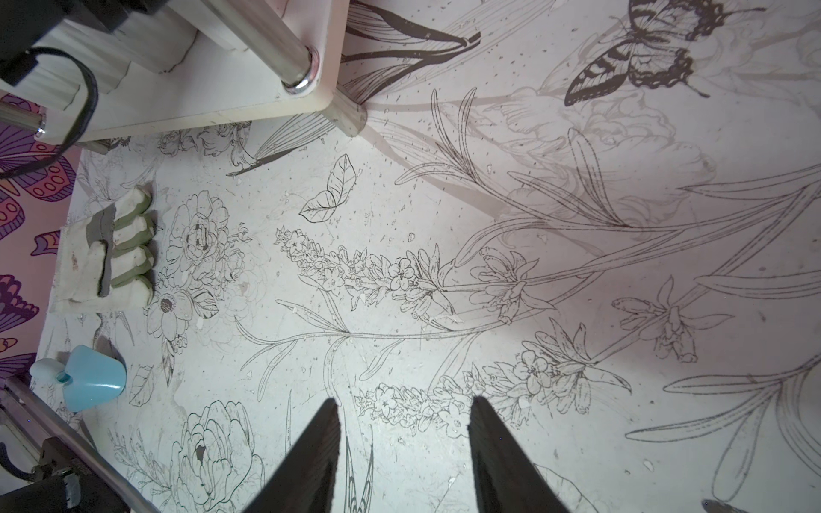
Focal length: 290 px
> What is the up/down distance the TCP must travel in the tool frame to align with the shiny rack leg at (266, 39)? Use a full sentence.
In the wrist camera image, the vertical offset of the shiny rack leg at (266, 39) from the gripper's pointing line is 4.5 inches up.
> From the wrist camera view, is the shiny rack leg at (266, 39) on the gripper's left side?
Yep.
> In the approach direction, what's the distance between the fingertips and the shiny rack leg at (266, 39)? Use a full sentence.
Counting only the direction the gripper points, the shiny rack leg at (266, 39) is ahead of the jaw tips by 4.9 inches.
